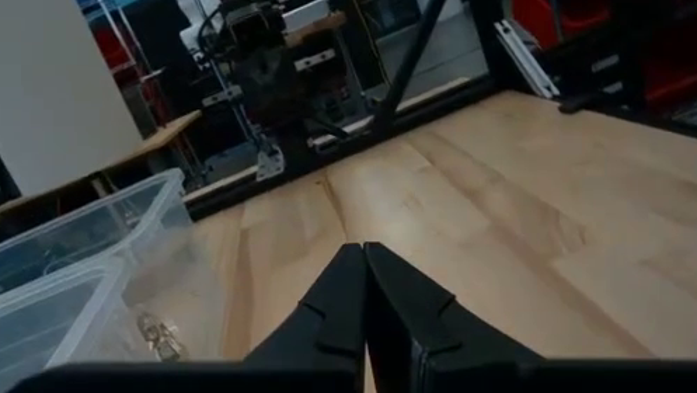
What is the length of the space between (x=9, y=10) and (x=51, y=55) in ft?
0.184

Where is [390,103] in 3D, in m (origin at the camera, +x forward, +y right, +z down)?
(0.758, 0.068, -0.155)

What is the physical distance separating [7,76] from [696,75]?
6.527 ft

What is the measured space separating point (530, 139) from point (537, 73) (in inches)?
7.14

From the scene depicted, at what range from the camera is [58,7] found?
48.3 cm

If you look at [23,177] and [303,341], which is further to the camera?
[23,177]

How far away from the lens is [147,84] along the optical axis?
3.283 m

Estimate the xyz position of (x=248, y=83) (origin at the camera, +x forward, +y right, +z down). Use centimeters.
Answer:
(53.0, -11.9, -13.4)

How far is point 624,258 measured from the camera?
1.075ft

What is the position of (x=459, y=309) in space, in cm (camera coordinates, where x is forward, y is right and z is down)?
(7.3, 1.7, 1.8)

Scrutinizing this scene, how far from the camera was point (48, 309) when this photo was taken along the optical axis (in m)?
0.299

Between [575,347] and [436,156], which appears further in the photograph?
[436,156]

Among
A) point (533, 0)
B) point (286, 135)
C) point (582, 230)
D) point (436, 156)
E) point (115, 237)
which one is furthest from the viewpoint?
point (533, 0)

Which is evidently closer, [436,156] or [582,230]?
[582,230]

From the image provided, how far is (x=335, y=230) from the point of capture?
51.6 cm

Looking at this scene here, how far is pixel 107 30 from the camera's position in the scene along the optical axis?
332.4 cm

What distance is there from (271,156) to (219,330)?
0.415 metres

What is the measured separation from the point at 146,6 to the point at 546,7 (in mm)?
3366

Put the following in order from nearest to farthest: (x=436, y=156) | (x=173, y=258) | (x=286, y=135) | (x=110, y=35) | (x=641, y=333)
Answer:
(x=641, y=333), (x=173, y=258), (x=436, y=156), (x=286, y=135), (x=110, y=35)

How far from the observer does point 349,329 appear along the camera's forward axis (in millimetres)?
66

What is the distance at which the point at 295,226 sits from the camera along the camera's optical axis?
0.566 m

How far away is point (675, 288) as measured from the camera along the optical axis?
0.954 ft

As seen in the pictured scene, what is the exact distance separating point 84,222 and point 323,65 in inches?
12.97
